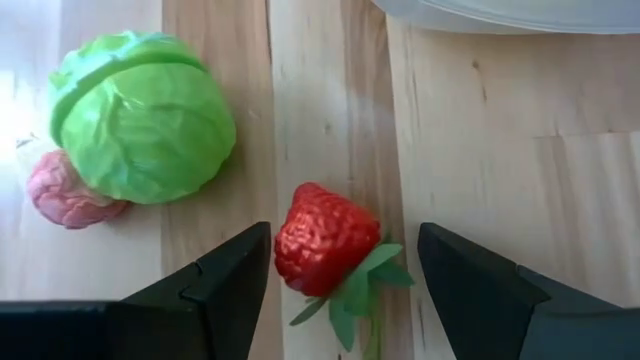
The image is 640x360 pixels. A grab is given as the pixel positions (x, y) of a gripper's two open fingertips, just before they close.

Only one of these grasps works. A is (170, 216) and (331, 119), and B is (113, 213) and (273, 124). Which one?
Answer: B

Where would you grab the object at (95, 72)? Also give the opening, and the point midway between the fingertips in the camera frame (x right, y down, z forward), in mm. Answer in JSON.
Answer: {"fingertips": [[163, 268], [189, 8]], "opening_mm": 89, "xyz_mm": [-49, -17, 108]}

